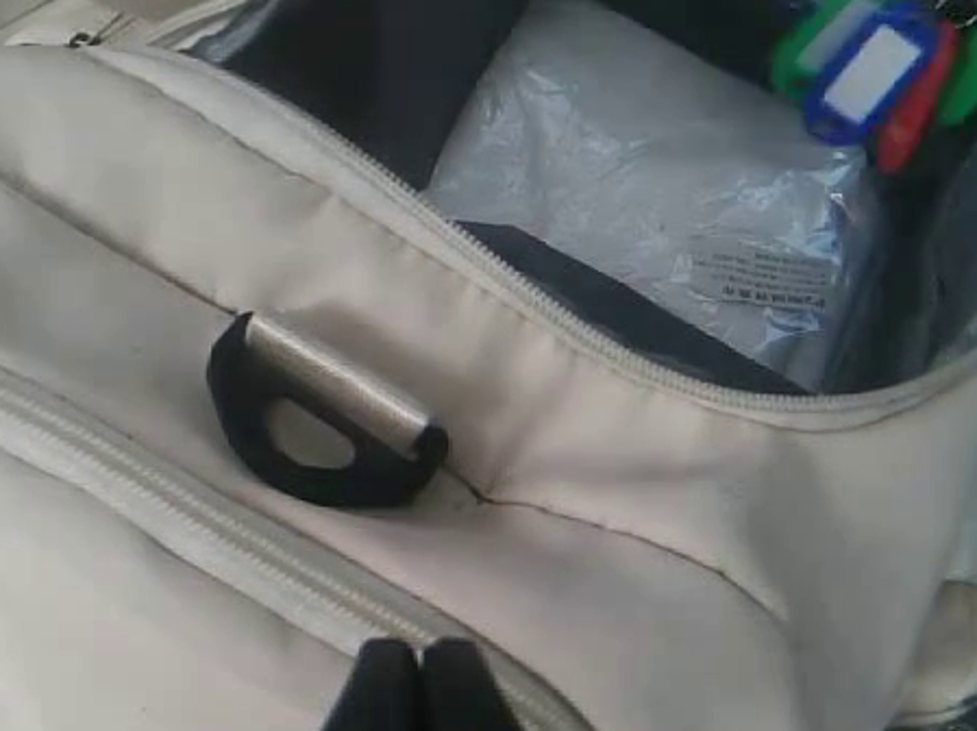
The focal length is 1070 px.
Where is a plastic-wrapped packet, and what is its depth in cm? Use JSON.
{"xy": [603, 142], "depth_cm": 43.9}
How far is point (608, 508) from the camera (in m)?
0.199
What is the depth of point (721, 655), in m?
0.185
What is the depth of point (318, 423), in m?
0.202
